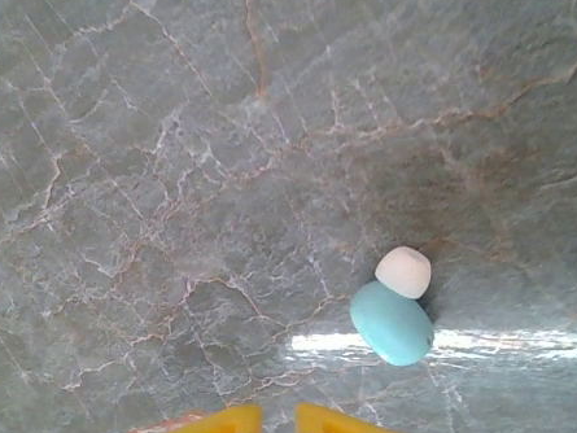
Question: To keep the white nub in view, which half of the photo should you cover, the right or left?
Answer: left

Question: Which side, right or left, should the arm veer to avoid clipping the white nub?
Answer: left

